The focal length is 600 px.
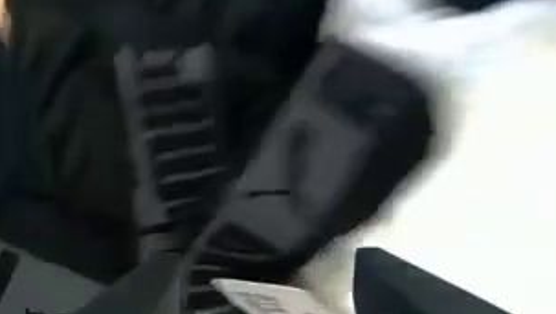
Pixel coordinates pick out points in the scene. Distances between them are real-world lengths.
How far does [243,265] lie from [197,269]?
15 mm

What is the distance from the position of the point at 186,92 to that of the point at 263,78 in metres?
0.032

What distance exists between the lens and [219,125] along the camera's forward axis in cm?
20.5

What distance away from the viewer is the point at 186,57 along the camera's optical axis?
0.207 meters

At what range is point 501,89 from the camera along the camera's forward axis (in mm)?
215

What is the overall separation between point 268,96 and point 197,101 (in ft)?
0.091

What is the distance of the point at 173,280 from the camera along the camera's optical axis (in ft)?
0.296

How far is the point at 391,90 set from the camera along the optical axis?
0.209 meters

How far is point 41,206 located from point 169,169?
0.197 feet

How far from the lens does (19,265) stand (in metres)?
0.209

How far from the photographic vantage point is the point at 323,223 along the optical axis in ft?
0.656

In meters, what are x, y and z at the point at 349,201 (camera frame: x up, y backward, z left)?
(-0.015, -0.203, -0.023)

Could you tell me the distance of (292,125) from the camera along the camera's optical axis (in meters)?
0.203

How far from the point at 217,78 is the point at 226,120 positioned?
0.65 inches

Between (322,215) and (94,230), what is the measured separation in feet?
0.278

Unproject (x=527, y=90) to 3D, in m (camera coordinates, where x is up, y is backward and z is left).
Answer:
(0.023, -0.216, -0.085)

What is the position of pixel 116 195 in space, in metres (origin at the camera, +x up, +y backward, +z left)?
(-0.014, -0.211, 0.059)

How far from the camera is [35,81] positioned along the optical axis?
22.4 cm
